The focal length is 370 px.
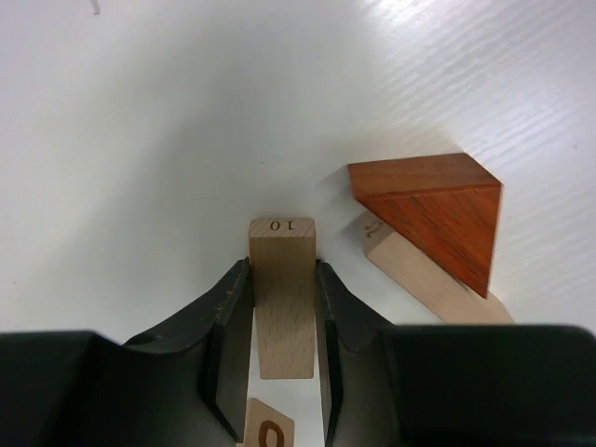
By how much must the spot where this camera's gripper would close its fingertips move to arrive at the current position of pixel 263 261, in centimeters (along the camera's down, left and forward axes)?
(-0.5, 0.7, -1.8)

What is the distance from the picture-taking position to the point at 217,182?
0.436ft

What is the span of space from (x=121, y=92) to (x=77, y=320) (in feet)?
0.365

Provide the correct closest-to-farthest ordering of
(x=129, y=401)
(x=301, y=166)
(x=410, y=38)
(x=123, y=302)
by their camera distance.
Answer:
(x=129, y=401)
(x=410, y=38)
(x=301, y=166)
(x=123, y=302)

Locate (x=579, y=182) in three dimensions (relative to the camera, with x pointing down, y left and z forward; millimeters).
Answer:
(-15, -98, 127)

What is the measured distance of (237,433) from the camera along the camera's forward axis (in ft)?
0.339

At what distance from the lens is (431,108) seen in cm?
11.7

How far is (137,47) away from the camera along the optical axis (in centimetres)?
11.2

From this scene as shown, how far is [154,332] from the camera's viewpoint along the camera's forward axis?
7.8 cm

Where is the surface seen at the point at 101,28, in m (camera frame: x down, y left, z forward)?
(-0.060, 0.061, 0.110)

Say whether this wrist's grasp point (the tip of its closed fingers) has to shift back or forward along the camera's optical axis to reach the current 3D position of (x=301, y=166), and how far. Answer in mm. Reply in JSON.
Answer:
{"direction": "back", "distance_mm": 21}

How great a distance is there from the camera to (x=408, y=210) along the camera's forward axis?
0.107m

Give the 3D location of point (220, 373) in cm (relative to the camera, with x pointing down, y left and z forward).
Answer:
(3.4, 1.8, 8.3)

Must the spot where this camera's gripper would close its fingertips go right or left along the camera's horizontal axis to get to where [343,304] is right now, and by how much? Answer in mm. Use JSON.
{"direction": "right", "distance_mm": 18}

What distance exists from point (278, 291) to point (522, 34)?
11.3cm

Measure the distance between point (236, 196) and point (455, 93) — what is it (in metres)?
0.082

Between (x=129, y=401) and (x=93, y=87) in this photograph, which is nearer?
(x=129, y=401)

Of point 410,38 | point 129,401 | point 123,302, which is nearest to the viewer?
point 129,401

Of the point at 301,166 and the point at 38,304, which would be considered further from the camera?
the point at 38,304

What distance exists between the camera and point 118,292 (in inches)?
6.28

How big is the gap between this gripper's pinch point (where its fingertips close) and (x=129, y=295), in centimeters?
7.1

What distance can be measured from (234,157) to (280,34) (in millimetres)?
42

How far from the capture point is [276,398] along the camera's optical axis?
0.621 ft

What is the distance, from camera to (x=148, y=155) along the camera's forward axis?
0.129 m

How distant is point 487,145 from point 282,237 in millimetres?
76

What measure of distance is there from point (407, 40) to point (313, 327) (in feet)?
0.343

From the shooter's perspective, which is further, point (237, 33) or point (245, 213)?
point (245, 213)
